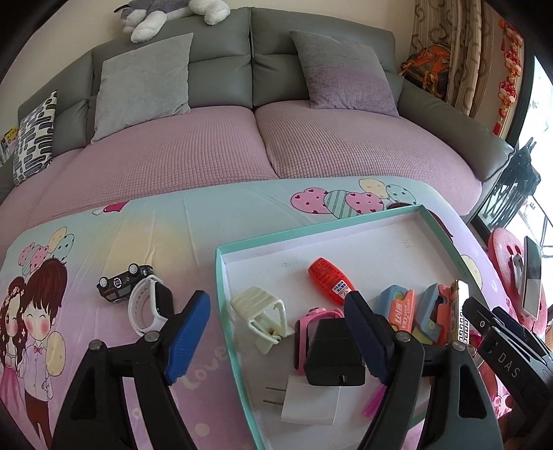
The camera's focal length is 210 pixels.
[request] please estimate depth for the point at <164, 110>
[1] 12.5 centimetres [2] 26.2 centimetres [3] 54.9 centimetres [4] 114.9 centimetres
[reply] [3] 54.9 centimetres
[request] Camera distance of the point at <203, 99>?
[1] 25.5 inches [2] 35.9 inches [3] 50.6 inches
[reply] [1] 25.5 inches
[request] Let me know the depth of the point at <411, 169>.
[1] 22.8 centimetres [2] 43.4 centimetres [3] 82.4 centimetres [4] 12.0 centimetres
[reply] [2] 43.4 centimetres
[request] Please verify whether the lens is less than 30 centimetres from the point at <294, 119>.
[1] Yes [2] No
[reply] [2] No
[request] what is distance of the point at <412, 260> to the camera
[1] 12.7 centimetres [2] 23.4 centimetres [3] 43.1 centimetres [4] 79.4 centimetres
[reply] [2] 23.4 centimetres
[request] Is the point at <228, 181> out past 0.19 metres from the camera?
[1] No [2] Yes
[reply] [2] Yes
